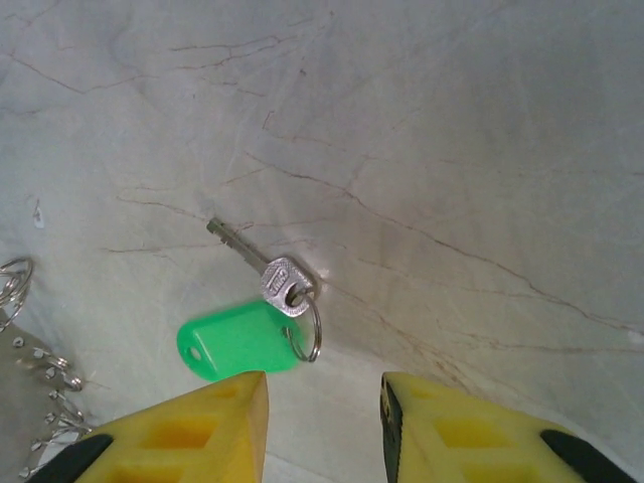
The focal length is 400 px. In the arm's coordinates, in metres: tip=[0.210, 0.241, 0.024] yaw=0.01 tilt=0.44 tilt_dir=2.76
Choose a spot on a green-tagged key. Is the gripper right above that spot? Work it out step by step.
Green-tagged key: pixel (277, 276)
Spot straight below the gripper: (344, 359)
Error right in the picture: about -0.019 m
Error up in the picture: about 0.021 m
Picture right, in the arm's axes = (cos(yaw), sin(yaw)) = (cos(0.01), sin(0.01)) = (1.000, 0.010)
Picture up, in the arm's axes = (-sin(yaw), cos(yaw)) = (-0.010, 1.000)
Move = error right * picture right + error up * picture up = -0.019 * (1.000, 0.010) + 0.021 * (-0.010, 1.000) = (-0.019, 0.021) m
Goal = tip + move = (0.210, 0.241) + (-0.019, 0.021) = (0.191, 0.262) m
Length of the move = sqrt((-0.019)^2 + 0.021^2) = 0.028 m
Lined up (within 0.02 m)? 0.028 >= 0.02, so no
